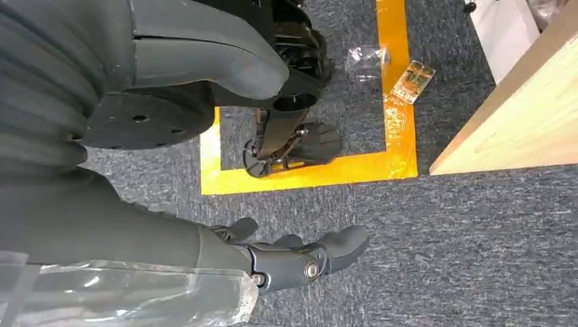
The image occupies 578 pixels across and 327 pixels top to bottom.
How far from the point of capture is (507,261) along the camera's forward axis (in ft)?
1.721

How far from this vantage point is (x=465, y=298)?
538mm

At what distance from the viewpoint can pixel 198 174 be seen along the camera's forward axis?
768mm

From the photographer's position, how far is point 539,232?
514 mm

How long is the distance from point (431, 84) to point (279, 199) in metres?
0.408

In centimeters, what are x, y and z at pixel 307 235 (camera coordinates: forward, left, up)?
(65.5, -3.9, -15.5)

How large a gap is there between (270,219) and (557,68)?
0.599m

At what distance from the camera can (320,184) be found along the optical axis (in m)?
0.657

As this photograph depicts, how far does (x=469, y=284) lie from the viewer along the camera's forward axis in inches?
21.23

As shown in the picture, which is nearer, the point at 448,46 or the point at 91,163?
the point at 448,46

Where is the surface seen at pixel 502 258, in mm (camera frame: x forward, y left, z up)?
(527, -384, -168)

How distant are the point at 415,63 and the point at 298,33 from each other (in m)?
0.452

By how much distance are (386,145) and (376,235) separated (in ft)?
0.616

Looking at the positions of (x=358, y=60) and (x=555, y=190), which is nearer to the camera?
(x=555, y=190)

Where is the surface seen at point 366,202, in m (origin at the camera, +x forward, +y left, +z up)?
(0.619, -0.161, -0.078)

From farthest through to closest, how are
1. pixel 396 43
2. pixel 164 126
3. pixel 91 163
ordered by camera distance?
pixel 91 163
pixel 396 43
pixel 164 126

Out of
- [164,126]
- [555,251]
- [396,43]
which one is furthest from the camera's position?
[396,43]

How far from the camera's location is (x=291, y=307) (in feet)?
2.121

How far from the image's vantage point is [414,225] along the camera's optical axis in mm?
582

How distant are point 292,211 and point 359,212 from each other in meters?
0.149

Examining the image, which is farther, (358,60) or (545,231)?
(358,60)

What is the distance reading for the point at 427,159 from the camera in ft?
1.930

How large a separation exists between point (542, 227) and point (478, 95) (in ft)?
0.870
